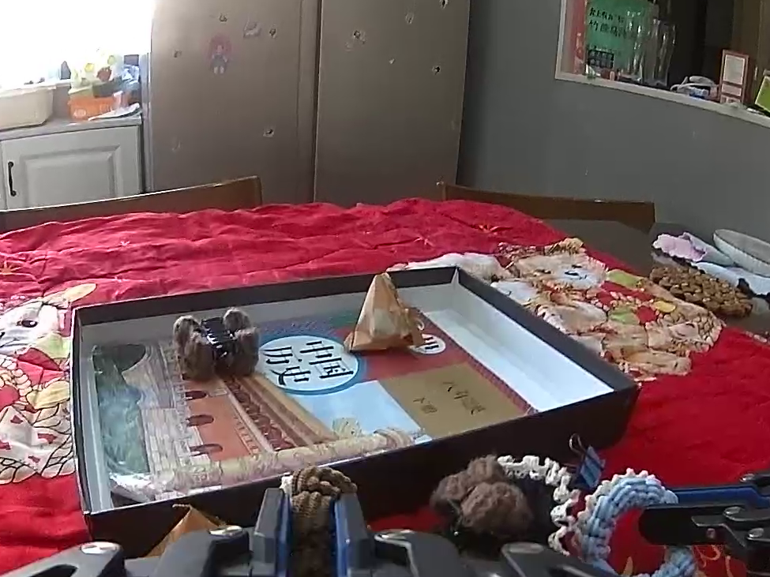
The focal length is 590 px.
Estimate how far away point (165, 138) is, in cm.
143.7
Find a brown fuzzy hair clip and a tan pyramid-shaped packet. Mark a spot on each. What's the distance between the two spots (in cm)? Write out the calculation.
Brown fuzzy hair clip: pixel (215, 343), depth ≈ 37.2 cm
Tan pyramid-shaped packet: pixel (385, 316), depth ≈ 41.5 cm
Difference across the image ≈ 11.5 cm
Depth difference = 41.5 - 37.2 = 4.3 cm
Total distance = sqrt(difference across the image^2 + depth difference^2) = sqrt(11.5^2 + 4.3^2) = 12.3 cm
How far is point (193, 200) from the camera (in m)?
0.885
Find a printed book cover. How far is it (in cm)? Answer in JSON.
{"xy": [339, 391], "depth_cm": 38.1}
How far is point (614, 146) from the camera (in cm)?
119.8
